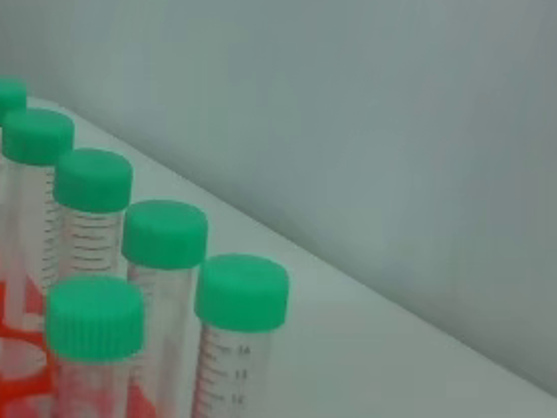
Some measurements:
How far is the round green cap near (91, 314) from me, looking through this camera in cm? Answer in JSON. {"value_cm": 23.7}
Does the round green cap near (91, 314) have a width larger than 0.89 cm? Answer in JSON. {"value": true}
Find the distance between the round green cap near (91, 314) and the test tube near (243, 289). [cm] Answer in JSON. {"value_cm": 3.5}
